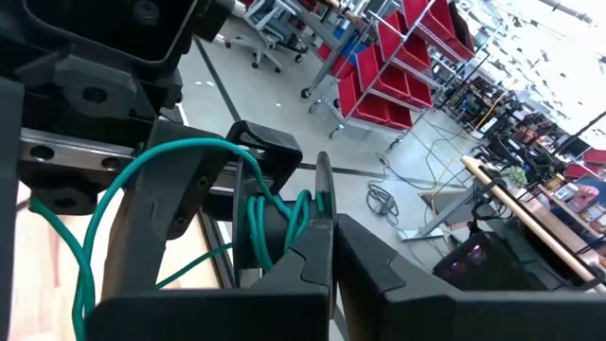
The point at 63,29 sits 10.1cm from the camera.
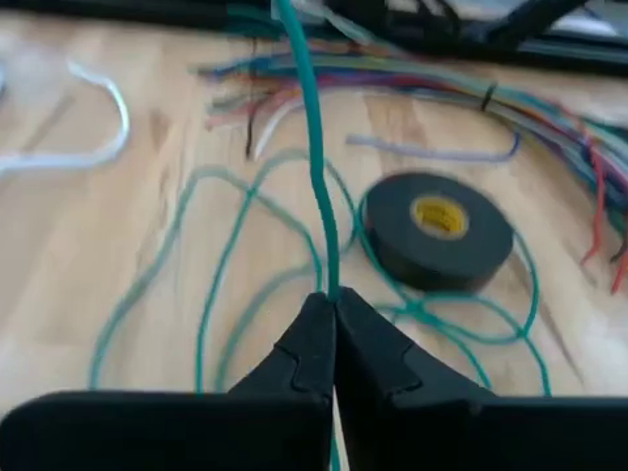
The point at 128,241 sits 20.6cm from the camera.
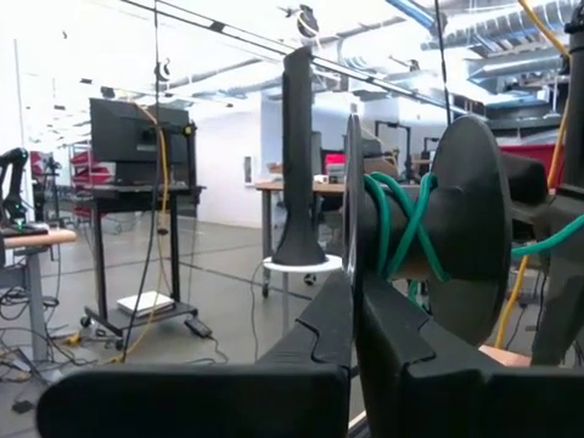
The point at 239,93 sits 564.3cm from the camera.
